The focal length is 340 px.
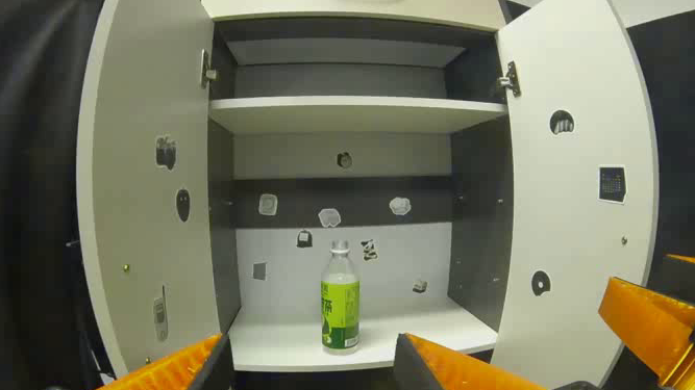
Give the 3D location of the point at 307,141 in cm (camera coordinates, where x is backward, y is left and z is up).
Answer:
(-69.9, 8.3, 12.9)

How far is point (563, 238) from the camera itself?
360mm

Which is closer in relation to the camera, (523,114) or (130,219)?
(130,219)

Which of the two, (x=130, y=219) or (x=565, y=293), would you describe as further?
(x=565, y=293)

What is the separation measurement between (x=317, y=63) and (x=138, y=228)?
0.604m

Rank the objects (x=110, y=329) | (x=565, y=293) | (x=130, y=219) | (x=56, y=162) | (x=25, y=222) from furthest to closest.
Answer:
1. (x=56, y=162)
2. (x=25, y=222)
3. (x=565, y=293)
4. (x=130, y=219)
5. (x=110, y=329)

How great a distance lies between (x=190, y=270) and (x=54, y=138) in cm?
56.9

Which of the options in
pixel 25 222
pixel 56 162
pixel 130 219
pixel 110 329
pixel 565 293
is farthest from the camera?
pixel 56 162

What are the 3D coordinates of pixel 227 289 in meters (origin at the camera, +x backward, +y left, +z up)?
(-0.564, 0.218, -0.201)

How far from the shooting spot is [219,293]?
49.9cm

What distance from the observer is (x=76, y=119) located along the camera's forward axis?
1.959 ft

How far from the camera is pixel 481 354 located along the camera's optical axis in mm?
513

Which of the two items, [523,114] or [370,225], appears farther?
[370,225]

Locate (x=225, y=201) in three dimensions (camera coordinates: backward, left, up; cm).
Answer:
(-57.9, 22.2, -1.3)

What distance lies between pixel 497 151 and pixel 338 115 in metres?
0.284

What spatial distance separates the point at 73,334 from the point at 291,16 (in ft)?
2.951

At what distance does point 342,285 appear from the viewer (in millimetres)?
472

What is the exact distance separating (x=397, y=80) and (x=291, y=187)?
36.7cm

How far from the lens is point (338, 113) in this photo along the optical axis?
1.707 ft

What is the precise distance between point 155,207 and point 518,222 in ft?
1.569

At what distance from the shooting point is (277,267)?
2.260 ft

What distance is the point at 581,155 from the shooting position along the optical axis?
1.064ft

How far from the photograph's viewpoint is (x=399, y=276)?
2.385ft
